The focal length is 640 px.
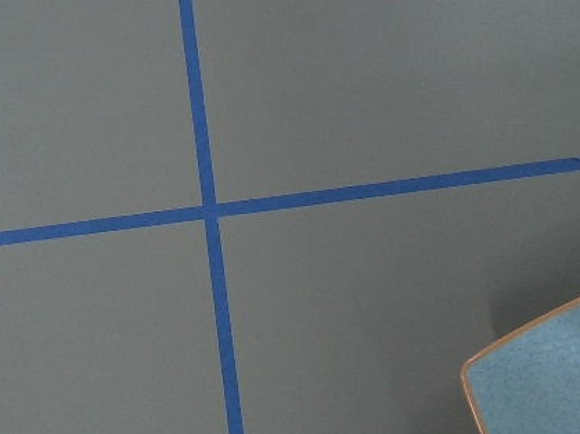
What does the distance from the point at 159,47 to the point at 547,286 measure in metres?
0.331

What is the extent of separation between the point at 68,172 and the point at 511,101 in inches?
12.99

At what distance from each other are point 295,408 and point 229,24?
28.7 cm

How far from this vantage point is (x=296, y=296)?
0.455 metres

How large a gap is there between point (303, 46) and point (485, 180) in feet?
0.546

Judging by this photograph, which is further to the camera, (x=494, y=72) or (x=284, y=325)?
(x=494, y=72)

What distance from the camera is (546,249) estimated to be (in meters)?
0.465

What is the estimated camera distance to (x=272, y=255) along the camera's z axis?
0.460 metres

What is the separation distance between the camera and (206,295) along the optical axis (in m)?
0.453

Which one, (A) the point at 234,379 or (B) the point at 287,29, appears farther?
(B) the point at 287,29

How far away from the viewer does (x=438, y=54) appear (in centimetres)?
48.9

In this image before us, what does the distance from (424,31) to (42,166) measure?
30.3 cm

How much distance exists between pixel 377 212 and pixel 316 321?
0.295 ft

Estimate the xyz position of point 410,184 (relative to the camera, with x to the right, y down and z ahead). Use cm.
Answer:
(8.7, -2.4, 47.1)

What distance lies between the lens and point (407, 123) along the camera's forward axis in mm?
479

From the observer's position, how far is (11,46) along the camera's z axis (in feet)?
1.574

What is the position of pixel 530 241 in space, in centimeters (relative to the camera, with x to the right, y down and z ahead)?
(17.0, 1.7, 46.6)

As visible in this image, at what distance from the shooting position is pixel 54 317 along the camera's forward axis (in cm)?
44.7

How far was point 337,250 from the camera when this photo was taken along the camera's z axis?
1.514 feet

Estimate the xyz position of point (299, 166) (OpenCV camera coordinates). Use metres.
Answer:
(0.007, -0.037, 0.471)

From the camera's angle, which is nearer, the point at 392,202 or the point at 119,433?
the point at 119,433
